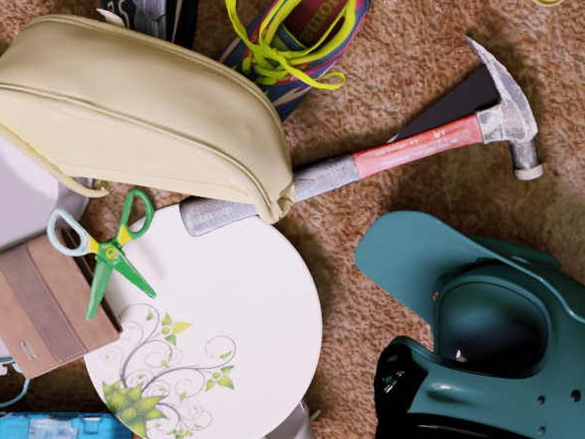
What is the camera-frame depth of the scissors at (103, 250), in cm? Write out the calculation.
Opposite edges: (59, 208), (89, 320)
Real size across the view ≈ 10.4 cm
Size in the image = √((89 - 59)² + (320 - 208)²) = 116 px
Focal length ≈ 910 px
Distance from the camera = focal length · real size / size in the image = 910 · 10.4 / 116 = 81.6 cm
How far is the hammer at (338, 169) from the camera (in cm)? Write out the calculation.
Opposite edges: (179, 203), (533, 141)
Real size across the view ≈ 32.2 cm
Size in the image = √((533 - 179)² + (203 - 141)²) = 359 px
Distance from the camera = focal length · real size / size in the image = 910 · 32.2 / 359 = 81.6 cm
